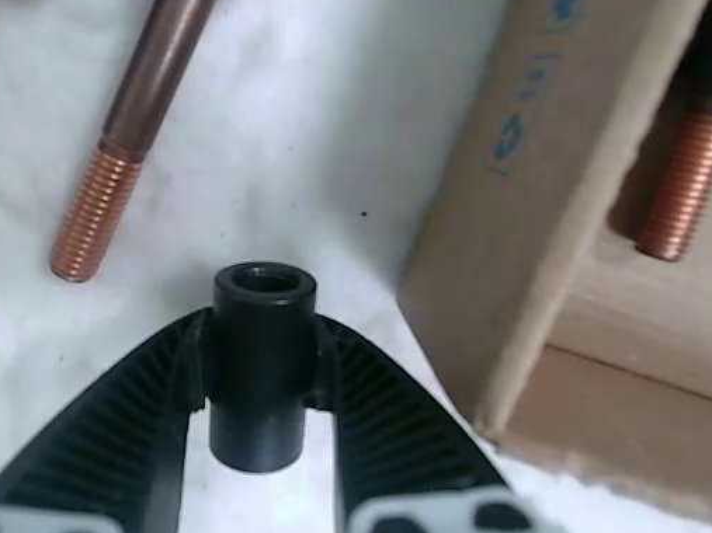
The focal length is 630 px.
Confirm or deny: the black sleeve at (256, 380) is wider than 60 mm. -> no
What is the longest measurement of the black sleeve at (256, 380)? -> 41 mm, roughly.
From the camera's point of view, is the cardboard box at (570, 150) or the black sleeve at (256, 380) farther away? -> The black sleeve is deeper.
